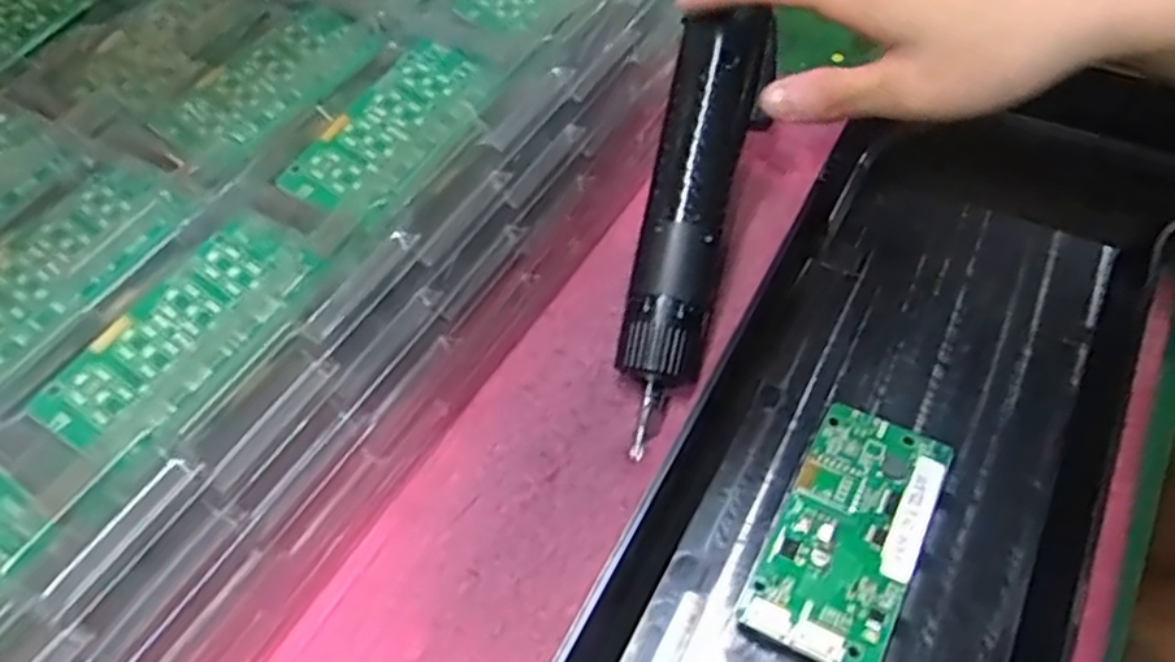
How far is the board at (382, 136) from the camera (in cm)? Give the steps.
Edge pixels: (310, 205), (465, 53)
Actual size ≈ 8.7 cm
Apparent size = √((465 − 310)² + (205 − 53)²) = 217 px
Focal length ≈ 910 px
Distance from the camera = focal length × actual size / apparent size = 910 × 8.7 / 217 = 36.5 cm
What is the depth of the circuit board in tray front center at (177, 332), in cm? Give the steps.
Edge pixels: (64, 441), (290, 230)
Actual size ≈ 10.5 cm
Apparent size = √((290 − 64)² + (441 − 230)²) = 309 px
Distance from the camera = focal length × actual size / apparent size = 910 × 10.5 / 309 = 30.9 cm
